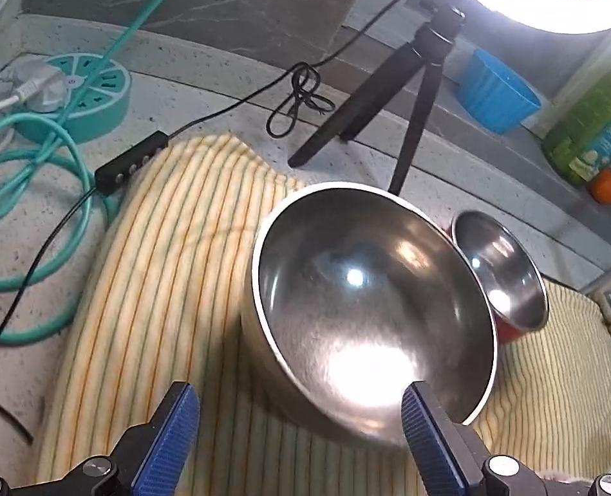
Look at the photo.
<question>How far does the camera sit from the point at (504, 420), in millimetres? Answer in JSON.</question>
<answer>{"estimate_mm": 261}</answer>
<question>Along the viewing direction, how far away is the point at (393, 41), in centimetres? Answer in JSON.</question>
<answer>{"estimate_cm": 47}</answer>
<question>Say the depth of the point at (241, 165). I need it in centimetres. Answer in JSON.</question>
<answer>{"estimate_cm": 31}</answer>
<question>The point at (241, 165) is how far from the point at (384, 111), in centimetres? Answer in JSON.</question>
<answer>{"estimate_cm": 21}</answer>
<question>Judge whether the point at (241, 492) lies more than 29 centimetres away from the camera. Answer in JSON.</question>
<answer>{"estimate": false}</answer>
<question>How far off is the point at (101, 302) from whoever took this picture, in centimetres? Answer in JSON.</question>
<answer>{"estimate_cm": 19}</answer>
